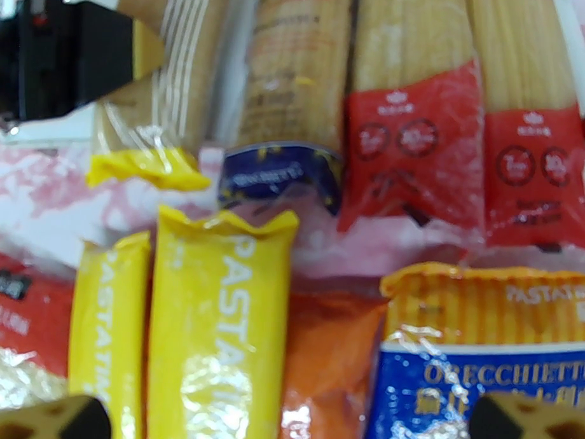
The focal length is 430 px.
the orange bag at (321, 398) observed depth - 23.3 centimetres
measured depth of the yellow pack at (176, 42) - 23.9 centimetres
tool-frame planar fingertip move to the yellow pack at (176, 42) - left 7.2 centimetres, then up 7.4 centimetres
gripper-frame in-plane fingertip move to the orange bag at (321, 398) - right 1.6 centimetres, then down 11.3 centimetres
